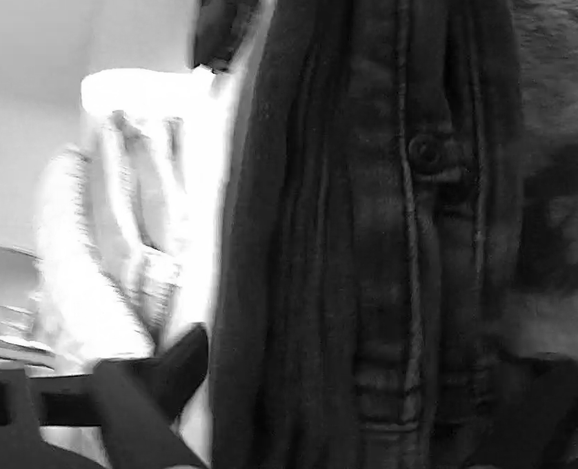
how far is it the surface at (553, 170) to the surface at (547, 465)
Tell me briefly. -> roughly 0.092 metres
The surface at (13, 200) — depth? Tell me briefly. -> 1.830 metres from the camera.
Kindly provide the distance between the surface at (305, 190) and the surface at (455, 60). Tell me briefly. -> Best guess: 0.043 metres.
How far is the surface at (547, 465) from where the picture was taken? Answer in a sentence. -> It's roughly 0.064 metres from the lens.
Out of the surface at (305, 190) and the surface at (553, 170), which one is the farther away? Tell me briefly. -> The surface at (553, 170), I'd say.
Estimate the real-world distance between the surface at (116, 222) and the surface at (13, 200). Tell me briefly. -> Roughly 1.154 metres in a straight line.
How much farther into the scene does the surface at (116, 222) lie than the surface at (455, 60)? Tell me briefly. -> Roughly 0.866 metres.
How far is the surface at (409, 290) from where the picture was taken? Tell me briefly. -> Close to 0.098 metres.
